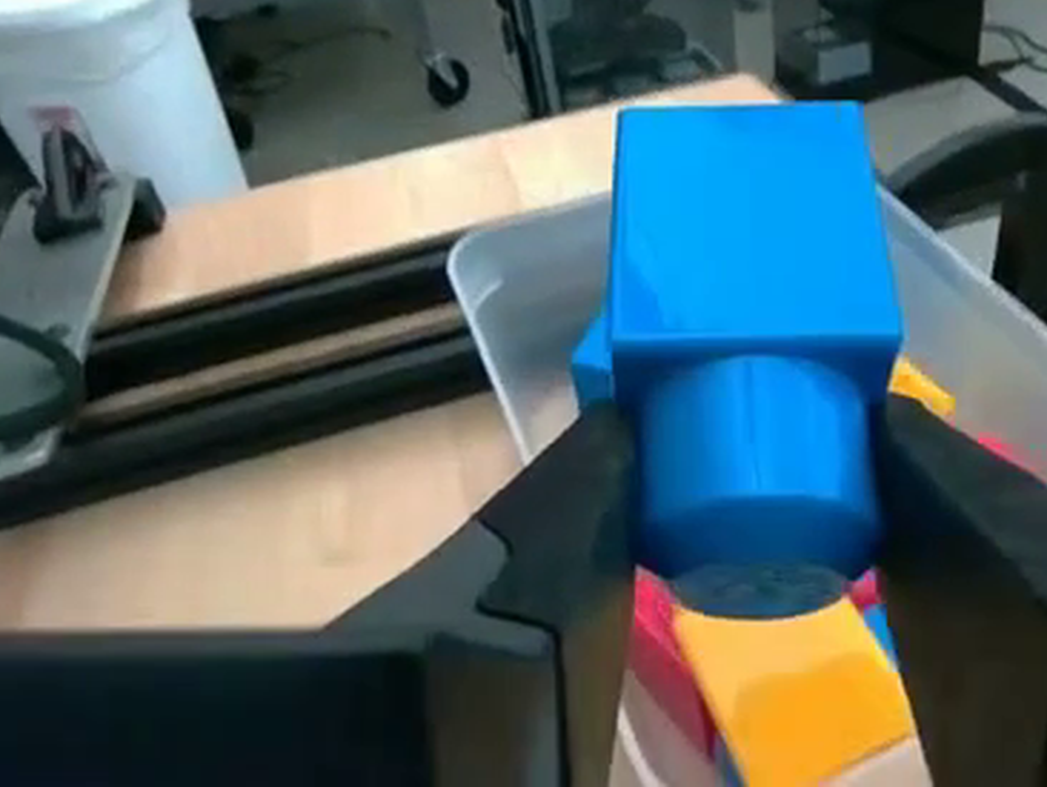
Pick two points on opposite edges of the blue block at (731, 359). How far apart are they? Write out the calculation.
Real size ≈ 3.0 cm
Opposite edges: (614, 363), (897, 354)
Size in the image = sqrt((897 - 614)^2 + (363 - 354)^2) = 283 px
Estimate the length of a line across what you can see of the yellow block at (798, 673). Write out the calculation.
Real size ≈ 3.1 cm
Opposite edges: (714, 713), (875, 638)
Size in the image = sqrt((875 - 714)^2 + (713 - 638)^2) = 178 px
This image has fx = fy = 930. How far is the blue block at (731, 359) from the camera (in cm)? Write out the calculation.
Depth = focal length * real size / size in the image = 930 * 3.0 / 283 = 9.9 cm
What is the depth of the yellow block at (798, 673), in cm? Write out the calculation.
Depth = focal length * real size / size in the image = 930 * 3.1 / 178 = 16.2 cm
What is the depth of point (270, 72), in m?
2.65
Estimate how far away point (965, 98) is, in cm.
226.7
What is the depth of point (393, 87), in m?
2.51
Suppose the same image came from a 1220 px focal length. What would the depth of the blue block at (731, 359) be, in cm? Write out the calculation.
Depth = focal length * real size / size in the image = 1220 * 3.0 / 283 = 12.9 cm
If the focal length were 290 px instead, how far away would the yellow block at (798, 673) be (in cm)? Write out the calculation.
Depth = focal length * real size / size in the image = 290 * 3.1 / 178 = 5.1 cm
